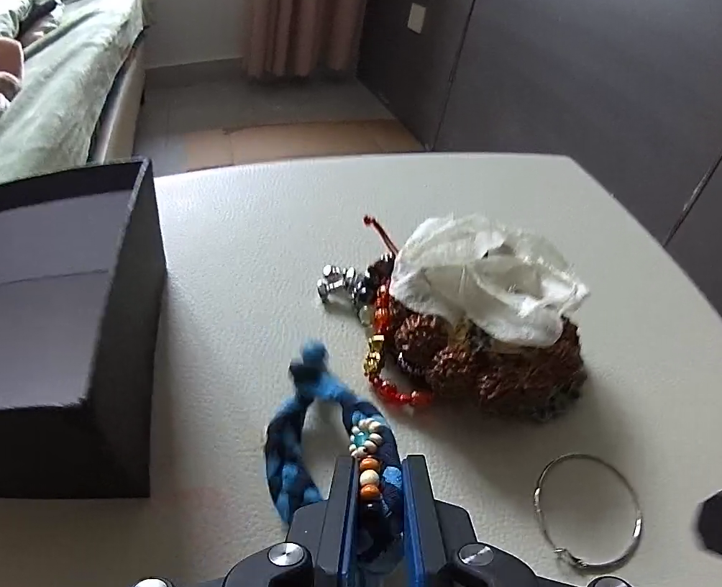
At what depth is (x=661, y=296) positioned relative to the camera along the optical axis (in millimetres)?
241

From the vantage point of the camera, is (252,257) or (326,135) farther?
(326,135)

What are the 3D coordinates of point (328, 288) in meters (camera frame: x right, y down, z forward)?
(-0.015, -0.002, 0.198)

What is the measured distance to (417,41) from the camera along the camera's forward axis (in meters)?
1.207

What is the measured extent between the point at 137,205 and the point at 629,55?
78.5 centimetres

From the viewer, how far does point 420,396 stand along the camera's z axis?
16.3cm

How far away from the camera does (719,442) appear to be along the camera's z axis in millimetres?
167

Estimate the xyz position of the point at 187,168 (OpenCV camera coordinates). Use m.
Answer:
(-0.452, -0.337, 1.071)

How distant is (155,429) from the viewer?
0.144 metres

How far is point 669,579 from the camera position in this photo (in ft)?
0.385

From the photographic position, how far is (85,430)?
88mm

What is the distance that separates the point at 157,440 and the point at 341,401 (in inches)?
2.72

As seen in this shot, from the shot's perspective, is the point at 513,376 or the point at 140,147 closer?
the point at 513,376

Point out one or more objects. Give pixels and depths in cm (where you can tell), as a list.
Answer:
- open black cardboard box (13, 322): 16.1 cm
- blue braided beaded bracelet (329, 430)

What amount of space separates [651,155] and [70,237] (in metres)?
0.761

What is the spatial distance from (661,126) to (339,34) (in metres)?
1.265

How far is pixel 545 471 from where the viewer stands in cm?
15.1

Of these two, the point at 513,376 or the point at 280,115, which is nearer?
the point at 513,376
